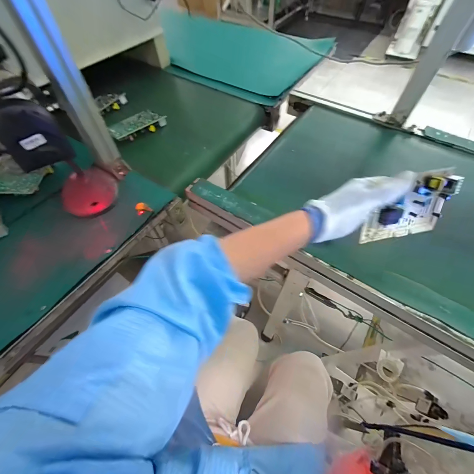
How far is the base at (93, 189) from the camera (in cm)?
49.9
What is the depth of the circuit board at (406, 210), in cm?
35.1
